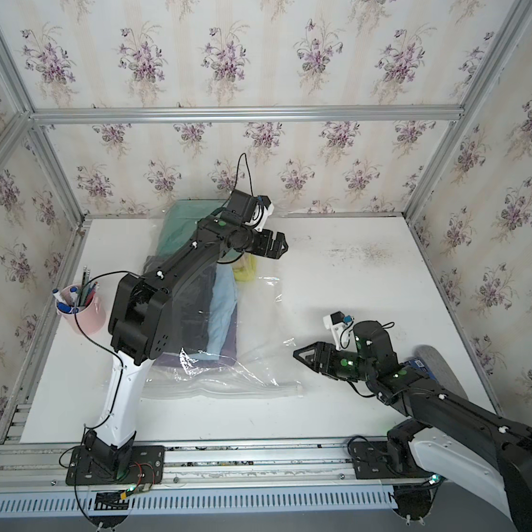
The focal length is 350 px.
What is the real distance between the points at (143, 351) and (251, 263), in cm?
55.2
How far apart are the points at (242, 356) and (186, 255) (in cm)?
39.8
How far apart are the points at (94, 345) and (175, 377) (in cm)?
30.5
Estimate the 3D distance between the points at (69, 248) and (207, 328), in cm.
62.0
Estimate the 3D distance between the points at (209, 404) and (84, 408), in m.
0.302
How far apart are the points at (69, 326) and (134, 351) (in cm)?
43.6
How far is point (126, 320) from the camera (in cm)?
57.5
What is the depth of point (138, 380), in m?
0.591
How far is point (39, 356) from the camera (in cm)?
91.9
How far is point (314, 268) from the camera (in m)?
1.090
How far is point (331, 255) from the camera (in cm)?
112.5
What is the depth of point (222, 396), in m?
0.790
